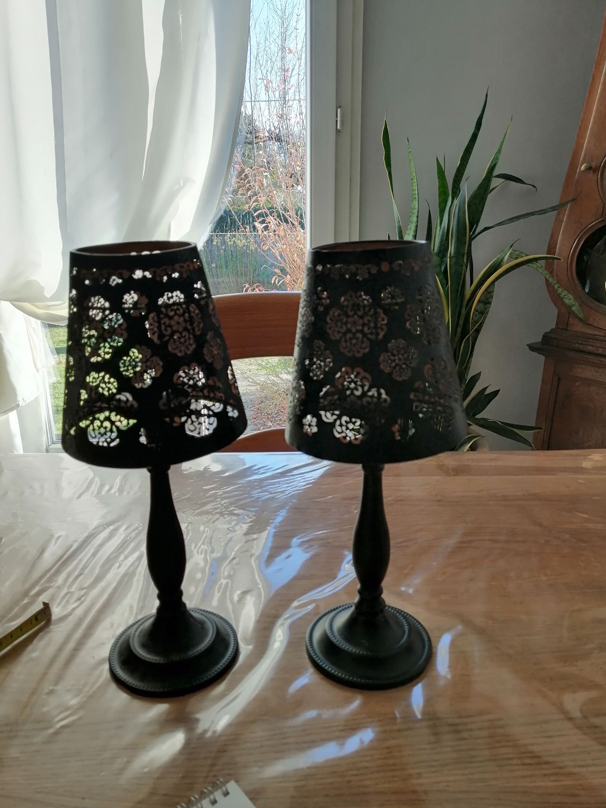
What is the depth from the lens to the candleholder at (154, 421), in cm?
45.1
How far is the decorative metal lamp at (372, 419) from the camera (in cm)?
45.5
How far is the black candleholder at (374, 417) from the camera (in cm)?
45.5
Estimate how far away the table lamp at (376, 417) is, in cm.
45.5
